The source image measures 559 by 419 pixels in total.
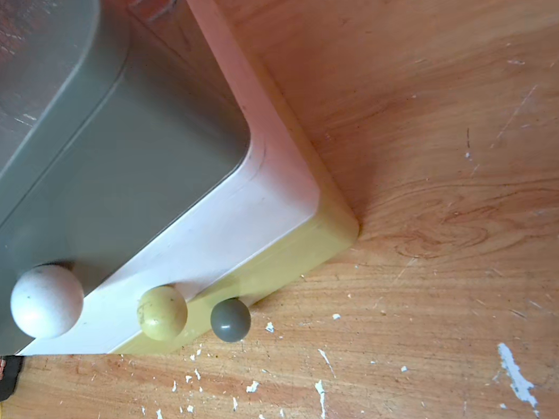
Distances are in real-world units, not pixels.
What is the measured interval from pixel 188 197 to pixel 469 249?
0.175 meters

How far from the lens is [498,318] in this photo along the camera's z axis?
0.730ft

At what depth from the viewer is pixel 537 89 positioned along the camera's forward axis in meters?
0.246

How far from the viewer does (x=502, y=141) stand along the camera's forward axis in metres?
0.246

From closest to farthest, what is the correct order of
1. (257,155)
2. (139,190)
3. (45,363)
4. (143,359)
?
(139,190) → (257,155) → (143,359) → (45,363)

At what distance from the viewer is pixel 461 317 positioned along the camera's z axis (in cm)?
22.9

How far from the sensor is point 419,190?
0.258 metres

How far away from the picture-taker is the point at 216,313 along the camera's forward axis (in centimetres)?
24.4

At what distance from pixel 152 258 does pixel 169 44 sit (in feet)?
0.294

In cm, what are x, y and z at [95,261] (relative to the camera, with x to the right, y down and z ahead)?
(-8.2, 2.1, 14.5)

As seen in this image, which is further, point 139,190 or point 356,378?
point 356,378

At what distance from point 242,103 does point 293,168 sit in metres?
0.038

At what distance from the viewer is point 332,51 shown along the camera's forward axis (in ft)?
1.042

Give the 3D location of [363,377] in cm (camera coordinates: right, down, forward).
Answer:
(5.1, 10.1, 24.1)

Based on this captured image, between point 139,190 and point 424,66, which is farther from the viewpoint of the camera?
point 424,66

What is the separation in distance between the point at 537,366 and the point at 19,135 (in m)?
0.253

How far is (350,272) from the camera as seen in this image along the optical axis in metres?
0.262

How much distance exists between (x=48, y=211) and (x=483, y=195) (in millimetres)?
233

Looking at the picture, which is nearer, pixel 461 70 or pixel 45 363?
pixel 461 70

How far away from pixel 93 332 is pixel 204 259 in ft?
0.319

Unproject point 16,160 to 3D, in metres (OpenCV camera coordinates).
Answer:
(-0.079, -0.014, 0.094)

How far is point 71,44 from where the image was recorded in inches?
3.60

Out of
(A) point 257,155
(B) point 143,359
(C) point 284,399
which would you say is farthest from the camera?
(B) point 143,359
